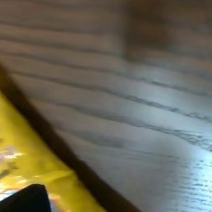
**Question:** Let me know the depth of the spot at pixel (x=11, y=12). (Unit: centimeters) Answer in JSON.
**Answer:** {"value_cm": 15.4}

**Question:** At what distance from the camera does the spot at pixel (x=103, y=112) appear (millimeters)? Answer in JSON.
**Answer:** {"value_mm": 159}

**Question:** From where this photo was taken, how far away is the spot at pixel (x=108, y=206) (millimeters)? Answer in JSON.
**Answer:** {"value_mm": 191}

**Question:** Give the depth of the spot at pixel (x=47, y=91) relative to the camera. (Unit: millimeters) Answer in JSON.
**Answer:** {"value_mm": 167}

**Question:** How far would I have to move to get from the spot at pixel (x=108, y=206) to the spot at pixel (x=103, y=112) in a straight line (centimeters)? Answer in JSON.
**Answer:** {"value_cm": 7.4}

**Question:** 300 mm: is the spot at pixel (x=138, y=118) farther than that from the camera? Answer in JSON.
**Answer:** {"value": false}

